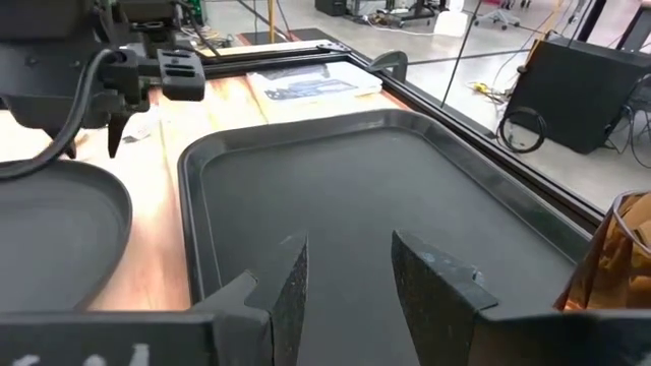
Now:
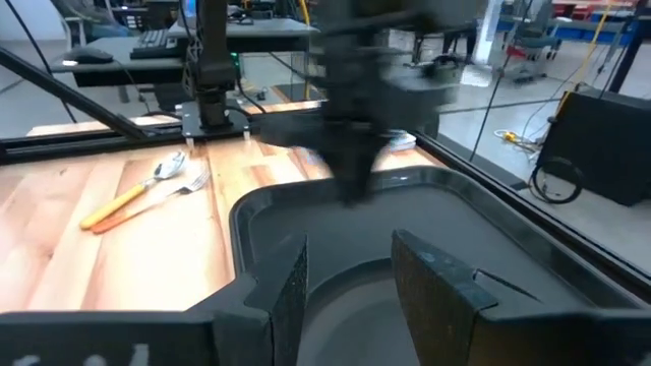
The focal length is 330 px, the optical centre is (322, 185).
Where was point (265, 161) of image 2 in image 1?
[221, 106]
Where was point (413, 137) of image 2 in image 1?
[379, 80]
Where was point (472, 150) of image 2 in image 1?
[441, 101]
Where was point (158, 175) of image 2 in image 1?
hidden
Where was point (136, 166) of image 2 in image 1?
hidden
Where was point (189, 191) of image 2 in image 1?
[135, 139]
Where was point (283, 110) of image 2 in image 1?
[241, 52]
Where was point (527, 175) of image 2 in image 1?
[495, 126]
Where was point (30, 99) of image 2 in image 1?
out of view
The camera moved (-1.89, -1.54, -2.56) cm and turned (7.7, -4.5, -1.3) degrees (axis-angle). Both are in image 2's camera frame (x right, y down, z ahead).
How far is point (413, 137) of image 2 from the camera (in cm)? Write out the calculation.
Same point in image 1: (379, 80)
Lens distortion: small
Corrected for the turn = (379, 80) rotated by (-7.7, 4.5, 1.3) degrees = (406, 127)
Parallax in y = 127 - 137 = -10 px
Pixels from centre = 127 - 185 = -58 px
Depth = (focal length · move down - pixels from centre · move ahead) / parallax = (330 · (-1.54) - (-58) · (-2.56)) / (-10) = (-508.2 - 148.48) / (-10) = -656.68 / (-10) = 65.7 cm
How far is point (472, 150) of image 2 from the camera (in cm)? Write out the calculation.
Same point in image 1: (441, 101)
Lens distortion: small
Corrected for the turn = (441, 101) rotated by (-7.7, 4.5, 1.3) degrees = (469, 148)
Parallax in x = 469 - 472 = -3 px, too small to triangulate
Estimated depth ≈ 263.9 cm
